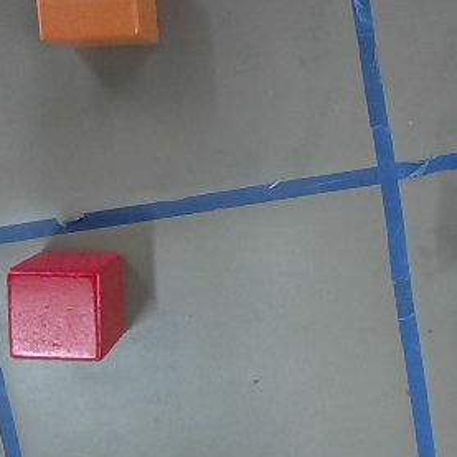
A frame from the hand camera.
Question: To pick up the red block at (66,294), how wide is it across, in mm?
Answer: Roughly 61mm

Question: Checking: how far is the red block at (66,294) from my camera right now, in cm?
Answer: Roughly 37.9cm

